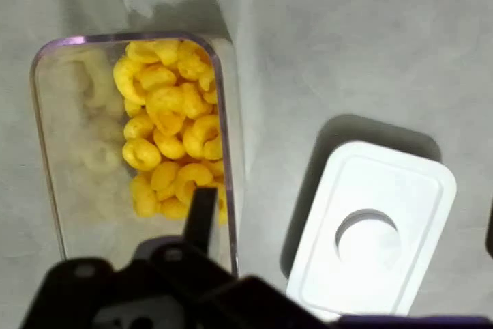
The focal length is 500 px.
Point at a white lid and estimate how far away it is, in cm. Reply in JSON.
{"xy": [383, 199], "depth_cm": 42.7}
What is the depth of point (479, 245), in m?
0.444
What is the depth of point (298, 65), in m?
0.405
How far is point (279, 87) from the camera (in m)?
0.410
